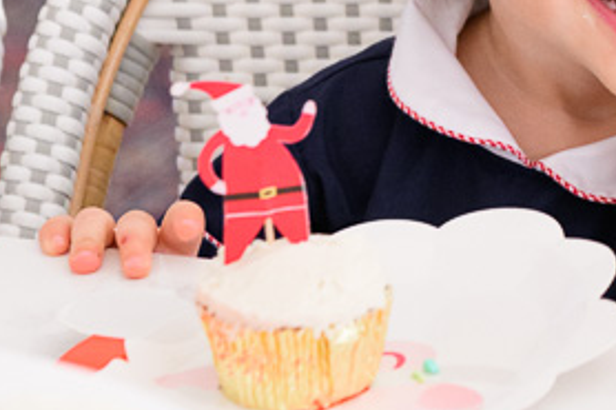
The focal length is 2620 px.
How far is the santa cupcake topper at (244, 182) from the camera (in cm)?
105.1
